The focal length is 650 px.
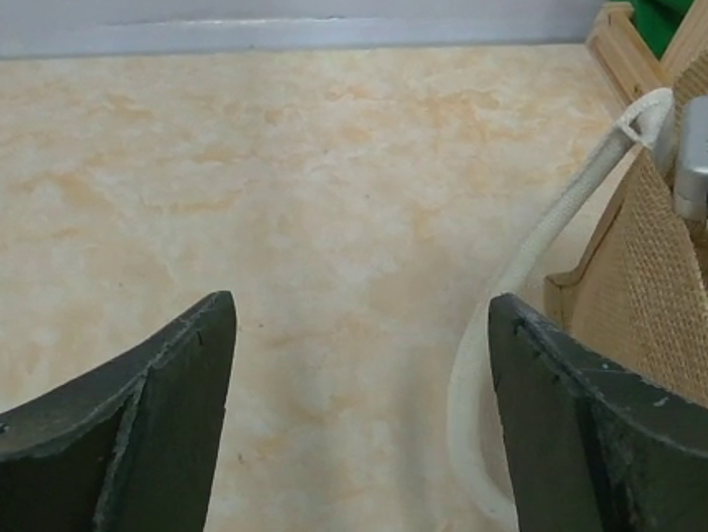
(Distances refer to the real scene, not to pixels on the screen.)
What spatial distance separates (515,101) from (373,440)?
35.8 cm

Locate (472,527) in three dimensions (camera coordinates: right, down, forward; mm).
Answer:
(71, 155, 391)

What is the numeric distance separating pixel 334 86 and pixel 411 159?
0.110 meters

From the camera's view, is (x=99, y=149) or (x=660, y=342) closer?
(x=660, y=342)

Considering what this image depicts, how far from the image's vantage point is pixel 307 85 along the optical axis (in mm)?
592

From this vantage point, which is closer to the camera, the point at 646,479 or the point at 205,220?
the point at 646,479

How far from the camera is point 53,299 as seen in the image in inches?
17.57

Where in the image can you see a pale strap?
(464,400)

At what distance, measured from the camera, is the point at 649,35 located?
1.997ft

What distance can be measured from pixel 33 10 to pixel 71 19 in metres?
0.033

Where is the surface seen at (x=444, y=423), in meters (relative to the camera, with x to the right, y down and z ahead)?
(0.059, 0.102, 0.426)

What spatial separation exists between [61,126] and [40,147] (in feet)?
0.091

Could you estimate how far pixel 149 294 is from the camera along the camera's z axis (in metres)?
0.456

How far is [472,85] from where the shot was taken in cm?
61.5

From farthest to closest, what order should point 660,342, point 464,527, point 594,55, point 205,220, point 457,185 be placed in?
point 594,55, point 457,185, point 205,220, point 464,527, point 660,342

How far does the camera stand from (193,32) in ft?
2.013

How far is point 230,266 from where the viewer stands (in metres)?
0.475

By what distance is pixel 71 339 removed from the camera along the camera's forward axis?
431 mm
